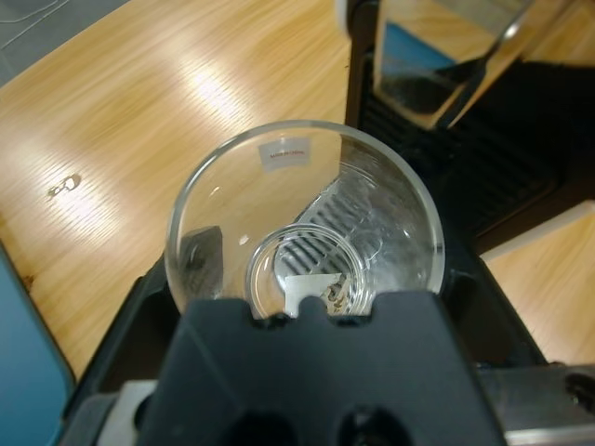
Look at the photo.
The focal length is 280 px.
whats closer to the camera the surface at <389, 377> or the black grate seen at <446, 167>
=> the surface at <389, 377>
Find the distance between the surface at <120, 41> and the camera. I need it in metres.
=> 0.267 m
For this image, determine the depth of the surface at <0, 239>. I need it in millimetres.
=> 203 mm
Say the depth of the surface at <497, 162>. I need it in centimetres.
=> 8.2 cm
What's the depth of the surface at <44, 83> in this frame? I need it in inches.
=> 10.1 in
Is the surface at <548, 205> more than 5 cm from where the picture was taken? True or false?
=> true
